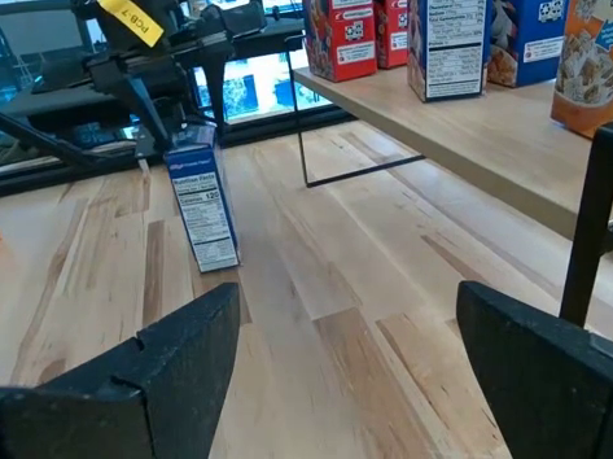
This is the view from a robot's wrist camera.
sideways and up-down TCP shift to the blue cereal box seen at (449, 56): Right: 7.5 centimeters and up: 6.3 centimeters
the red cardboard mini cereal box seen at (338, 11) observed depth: 35.5 centimeters
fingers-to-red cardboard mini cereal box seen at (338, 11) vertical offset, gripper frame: Up: 10.2 centimeters
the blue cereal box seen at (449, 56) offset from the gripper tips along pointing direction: 19.2 centimeters
